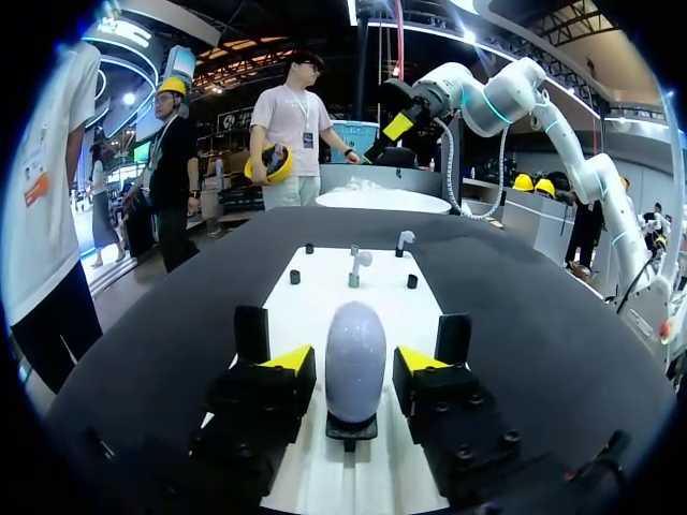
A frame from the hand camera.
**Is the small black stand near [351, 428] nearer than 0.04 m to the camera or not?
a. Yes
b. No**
b

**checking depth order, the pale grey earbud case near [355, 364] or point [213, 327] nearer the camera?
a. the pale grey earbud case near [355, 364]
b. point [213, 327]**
a

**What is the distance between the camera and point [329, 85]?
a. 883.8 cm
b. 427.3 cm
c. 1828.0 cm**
b

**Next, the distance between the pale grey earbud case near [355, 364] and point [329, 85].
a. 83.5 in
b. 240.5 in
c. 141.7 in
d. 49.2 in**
b

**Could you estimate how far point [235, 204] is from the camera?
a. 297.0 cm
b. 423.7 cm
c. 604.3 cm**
a

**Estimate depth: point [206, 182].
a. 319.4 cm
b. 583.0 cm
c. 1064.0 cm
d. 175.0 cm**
a

